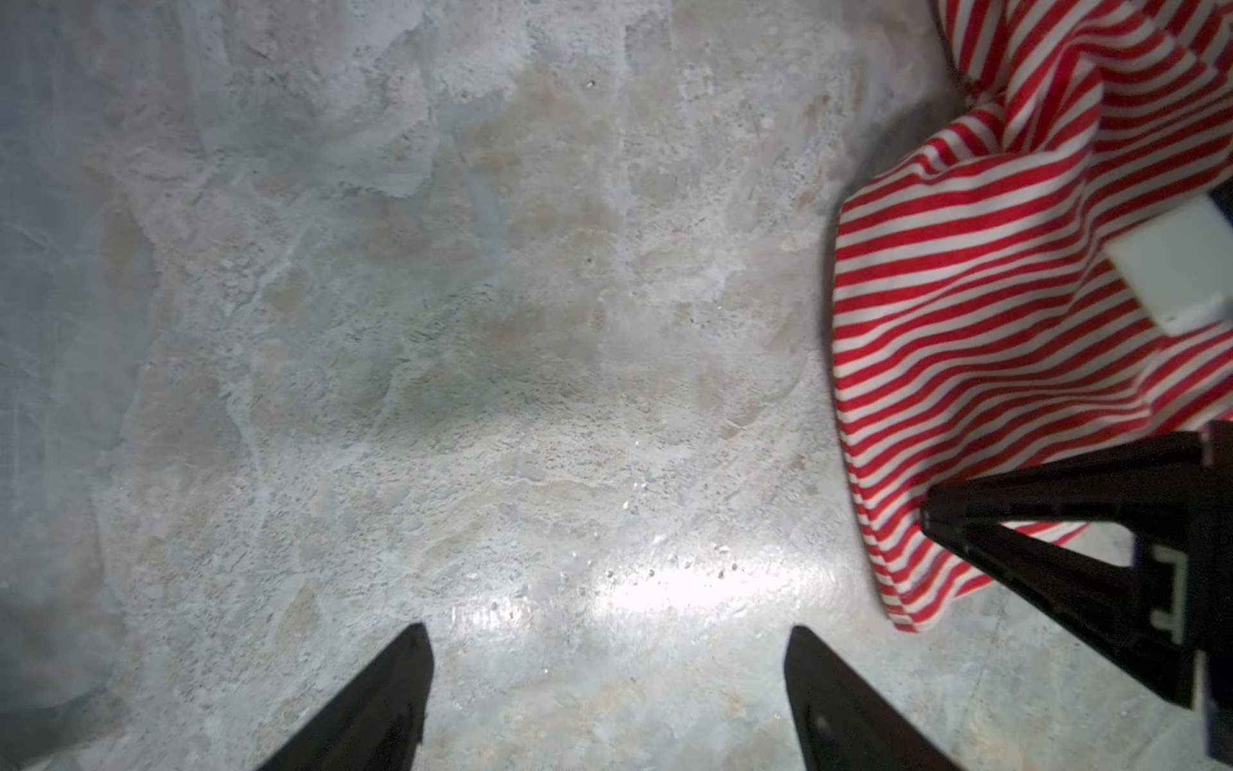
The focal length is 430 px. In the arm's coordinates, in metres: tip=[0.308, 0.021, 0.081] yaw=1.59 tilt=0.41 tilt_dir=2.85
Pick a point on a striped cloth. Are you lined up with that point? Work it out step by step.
Striped cloth: at (1004, 357)
Going straight down, the gripper lands at: (577, 517)
Error right in the image ~ 0.185 m
Error up in the image ~ 0.058 m
Image right, in the arm's axes = (cos(yaw), sin(yaw)) = (cos(1.59), sin(1.59)) = (-0.019, 1.000)
Image up, in the arm's axes = (-sin(yaw), cos(yaw)) = (-1.000, -0.019)
Move = error right * image right + error up * image up = 0.185 * (-0.019, 1.000) + 0.058 * (-1.000, -0.019) = (-0.062, 0.184) m
New position = tip + move = (0.308, 0.021) + (-0.062, 0.184) = (0.246, 0.205) m
Length of the move = sqrt((-0.062)**2 + 0.184**2) = 0.194 m
Lined up (within 0.02 m)? 0.194 >= 0.02, so no
